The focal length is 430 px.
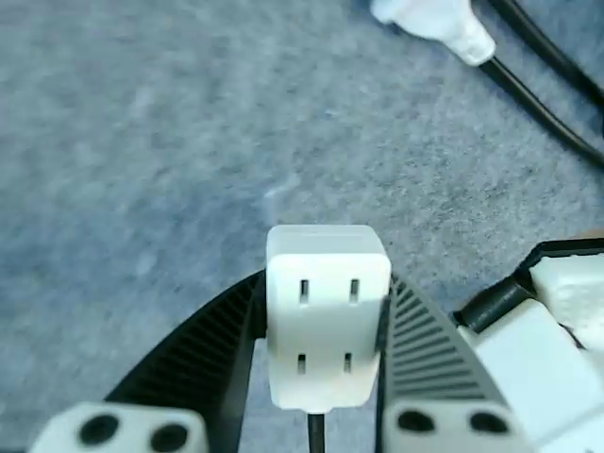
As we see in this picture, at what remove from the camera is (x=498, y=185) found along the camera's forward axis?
186 millimetres

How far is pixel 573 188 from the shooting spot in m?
0.198

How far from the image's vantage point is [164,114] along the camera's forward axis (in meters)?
0.133

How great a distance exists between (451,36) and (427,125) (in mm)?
33

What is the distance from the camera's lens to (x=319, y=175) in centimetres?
16.1

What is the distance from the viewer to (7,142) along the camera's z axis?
12.6cm

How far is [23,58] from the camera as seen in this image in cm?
11.5

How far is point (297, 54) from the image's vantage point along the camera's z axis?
0.132 meters

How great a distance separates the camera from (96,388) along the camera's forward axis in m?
0.200

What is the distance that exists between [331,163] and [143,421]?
4.31 inches

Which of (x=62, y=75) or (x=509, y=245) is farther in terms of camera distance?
(x=509, y=245)

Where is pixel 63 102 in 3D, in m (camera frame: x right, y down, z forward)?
(-0.069, -0.036, 0.124)

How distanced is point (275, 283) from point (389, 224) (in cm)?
8.8

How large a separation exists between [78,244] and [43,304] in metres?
0.033

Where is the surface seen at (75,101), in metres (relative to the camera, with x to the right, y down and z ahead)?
(-0.066, -0.037, 0.124)

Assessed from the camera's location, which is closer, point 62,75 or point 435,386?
point 435,386

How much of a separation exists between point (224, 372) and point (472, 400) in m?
0.050

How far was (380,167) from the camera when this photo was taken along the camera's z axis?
0.166m

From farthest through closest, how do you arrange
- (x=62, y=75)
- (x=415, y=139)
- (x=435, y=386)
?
(x=415, y=139), (x=62, y=75), (x=435, y=386)

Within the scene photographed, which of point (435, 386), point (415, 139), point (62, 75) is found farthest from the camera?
point (415, 139)

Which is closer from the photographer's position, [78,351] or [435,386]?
[435,386]

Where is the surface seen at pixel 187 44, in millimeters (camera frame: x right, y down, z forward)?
(-33, -53, 123)

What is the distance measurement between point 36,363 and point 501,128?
0.215 metres
